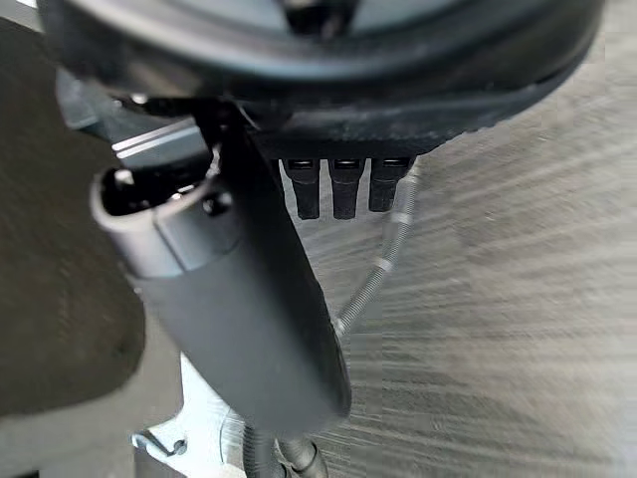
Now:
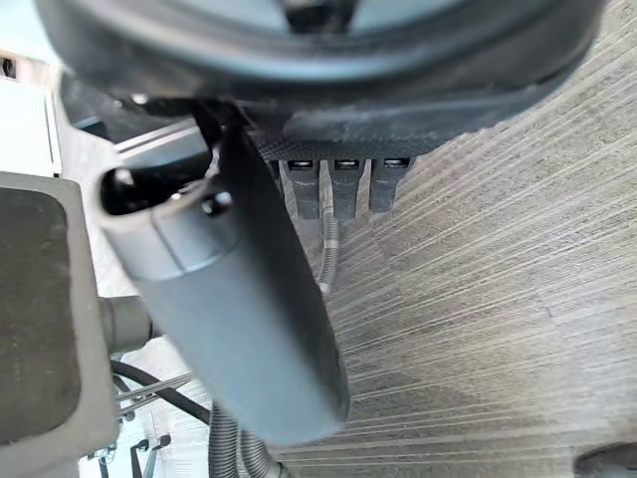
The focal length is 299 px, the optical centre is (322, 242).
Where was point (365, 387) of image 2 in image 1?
[398, 377]
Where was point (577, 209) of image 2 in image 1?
out of view
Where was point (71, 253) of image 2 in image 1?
hidden
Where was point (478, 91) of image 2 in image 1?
on the gripper
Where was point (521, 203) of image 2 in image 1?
out of view
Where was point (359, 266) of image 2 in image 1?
[424, 248]
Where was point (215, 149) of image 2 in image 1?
on the gripper
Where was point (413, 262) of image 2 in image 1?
[495, 258]
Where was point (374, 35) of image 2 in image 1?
on the gripper
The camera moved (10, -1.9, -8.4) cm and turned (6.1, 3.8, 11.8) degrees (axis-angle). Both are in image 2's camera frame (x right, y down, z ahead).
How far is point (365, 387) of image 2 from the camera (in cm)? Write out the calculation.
Same point in image 1: (398, 377)
Lens distortion: small
Corrected for the turn = (398, 377) rotated by (-6.1, -3.8, -11.8) degrees = (411, 397)
Shift in x = 411 - 365 = 46 px
Pixels from centre = 411 - 322 = 89 px
Depth = (focal length × move right - pixels from centre × move ahead) / shift = (299 × 10 - 89 × (-8.4)) / 46 = (2990 - (-747.6)) / 46 = 3737.6 / 46 = 81.3 cm
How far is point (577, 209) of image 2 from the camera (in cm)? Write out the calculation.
Same point in image 1: out of view, so can't triangulate
Depth ≈ 52.0 cm
